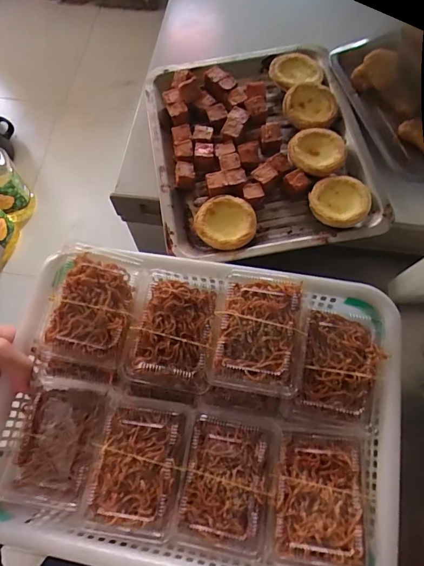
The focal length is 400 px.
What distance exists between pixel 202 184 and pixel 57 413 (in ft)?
1.047

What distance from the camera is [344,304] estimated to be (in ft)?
1.385

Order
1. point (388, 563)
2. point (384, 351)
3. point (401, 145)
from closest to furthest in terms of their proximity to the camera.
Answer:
point (388, 563), point (384, 351), point (401, 145)

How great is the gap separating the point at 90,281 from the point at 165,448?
7.08 inches

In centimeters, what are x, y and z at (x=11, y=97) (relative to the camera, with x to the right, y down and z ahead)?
(-96.7, -89.1, 193.0)

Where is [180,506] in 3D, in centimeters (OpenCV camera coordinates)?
(-2.9, 20.4, 36.7)

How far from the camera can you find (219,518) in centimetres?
36.1

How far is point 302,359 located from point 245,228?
169 millimetres

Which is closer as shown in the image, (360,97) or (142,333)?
(142,333)

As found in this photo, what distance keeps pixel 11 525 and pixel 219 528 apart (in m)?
0.184

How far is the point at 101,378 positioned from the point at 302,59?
0.511 m

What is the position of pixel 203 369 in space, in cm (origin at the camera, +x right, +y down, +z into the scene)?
(-0.9, 8.5, 39.6)

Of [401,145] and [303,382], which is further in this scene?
[401,145]

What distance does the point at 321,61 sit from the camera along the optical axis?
0.589 m

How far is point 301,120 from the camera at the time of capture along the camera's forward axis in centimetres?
53.1

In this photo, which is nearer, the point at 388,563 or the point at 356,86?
the point at 388,563

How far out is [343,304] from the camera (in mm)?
422

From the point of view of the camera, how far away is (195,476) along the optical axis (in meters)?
0.374

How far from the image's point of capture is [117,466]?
37.1cm

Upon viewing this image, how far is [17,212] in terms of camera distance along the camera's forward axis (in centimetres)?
154.8

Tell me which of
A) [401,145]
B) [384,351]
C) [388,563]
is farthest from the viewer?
[401,145]

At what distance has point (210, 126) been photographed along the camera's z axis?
1.758ft

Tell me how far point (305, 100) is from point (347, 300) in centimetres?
29.5
